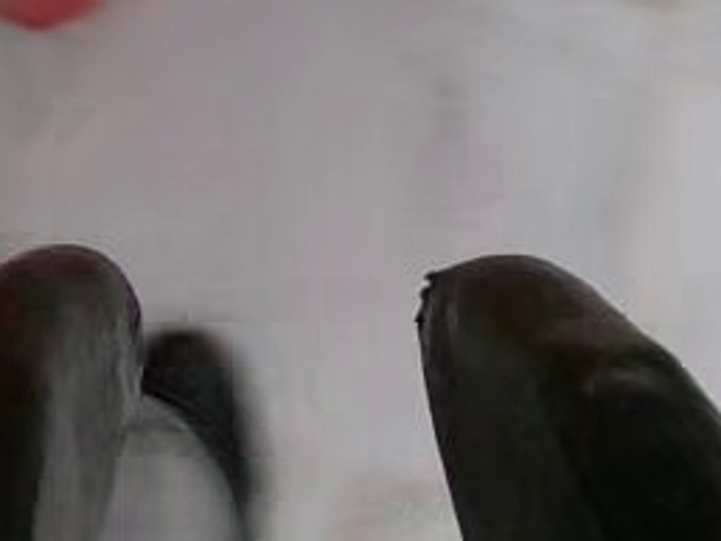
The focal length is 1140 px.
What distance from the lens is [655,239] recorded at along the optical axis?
63.9cm

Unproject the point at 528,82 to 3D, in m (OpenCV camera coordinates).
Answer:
(0.090, -0.103, 0.628)

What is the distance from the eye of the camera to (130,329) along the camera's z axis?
103 millimetres

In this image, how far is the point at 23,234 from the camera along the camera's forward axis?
0.608 m

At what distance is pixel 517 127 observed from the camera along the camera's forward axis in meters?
0.629

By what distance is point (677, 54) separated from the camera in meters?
0.635

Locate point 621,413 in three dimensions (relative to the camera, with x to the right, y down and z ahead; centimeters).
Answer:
(1.5, 0.8, 7.0)

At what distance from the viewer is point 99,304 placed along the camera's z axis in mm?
89

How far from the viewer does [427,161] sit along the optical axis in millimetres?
625

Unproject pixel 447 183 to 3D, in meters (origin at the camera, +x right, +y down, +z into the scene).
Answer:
(0.045, -0.048, 0.627)

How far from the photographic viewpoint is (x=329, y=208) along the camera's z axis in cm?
62.1

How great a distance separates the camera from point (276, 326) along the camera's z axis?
62.1 centimetres

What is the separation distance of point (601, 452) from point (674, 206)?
0.593 meters
